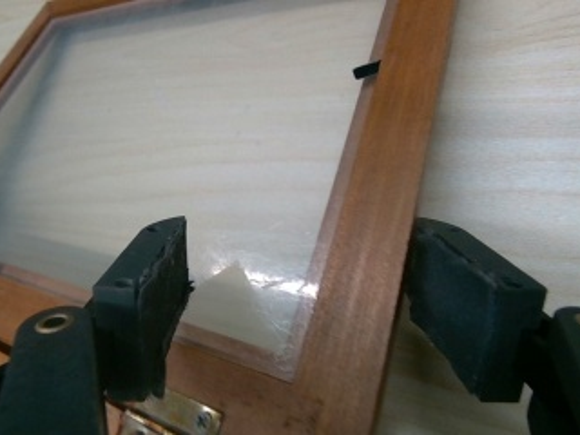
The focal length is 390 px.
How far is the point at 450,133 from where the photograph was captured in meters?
0.14

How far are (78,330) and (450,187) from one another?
0.12 metres

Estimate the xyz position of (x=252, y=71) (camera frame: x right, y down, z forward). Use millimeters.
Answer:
(-17, -67, 179)

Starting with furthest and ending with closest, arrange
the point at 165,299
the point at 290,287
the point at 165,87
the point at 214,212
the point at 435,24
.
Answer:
1. the point at 165,87
2. the point at 214,212
3. the point at 290,287
4. the point at 435,24
5. the point at 165,299

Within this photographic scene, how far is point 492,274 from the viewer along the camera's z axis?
2.68 inches

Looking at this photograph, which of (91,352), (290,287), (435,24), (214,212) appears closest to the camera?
(91,352)

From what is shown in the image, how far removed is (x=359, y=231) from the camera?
0.09 meters

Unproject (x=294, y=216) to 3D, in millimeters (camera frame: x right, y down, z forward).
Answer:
(1, 0, 149)

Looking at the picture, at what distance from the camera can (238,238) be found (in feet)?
0.51

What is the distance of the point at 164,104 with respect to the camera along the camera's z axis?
7.70 inches

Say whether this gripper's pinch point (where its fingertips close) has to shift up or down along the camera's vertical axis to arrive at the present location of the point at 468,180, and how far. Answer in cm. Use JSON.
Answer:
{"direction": "up", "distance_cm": 2.0}

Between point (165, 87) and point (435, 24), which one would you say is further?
point (165, 87)

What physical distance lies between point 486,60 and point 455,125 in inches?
1.02

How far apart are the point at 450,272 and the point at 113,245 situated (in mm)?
153

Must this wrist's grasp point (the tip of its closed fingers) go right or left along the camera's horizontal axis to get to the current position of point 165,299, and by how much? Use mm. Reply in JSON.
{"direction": "left", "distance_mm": 26}

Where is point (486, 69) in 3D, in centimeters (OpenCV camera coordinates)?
(6.7, -5.1, 13.9)

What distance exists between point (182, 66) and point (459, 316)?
0.590ft

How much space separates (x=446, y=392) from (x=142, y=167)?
15.6cm

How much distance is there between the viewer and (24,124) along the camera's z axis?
243 millimetres

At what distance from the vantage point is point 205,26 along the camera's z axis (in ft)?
0.66

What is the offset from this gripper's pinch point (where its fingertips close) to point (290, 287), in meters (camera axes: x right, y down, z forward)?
(-0.001, 0.016, 0.028)

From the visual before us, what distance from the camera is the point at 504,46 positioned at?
13.9 cm

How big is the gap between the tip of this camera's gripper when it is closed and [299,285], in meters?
0.03

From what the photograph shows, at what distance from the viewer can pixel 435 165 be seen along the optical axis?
0.14 meters

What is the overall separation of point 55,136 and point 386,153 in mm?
208

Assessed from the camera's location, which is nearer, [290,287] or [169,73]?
[290,287]
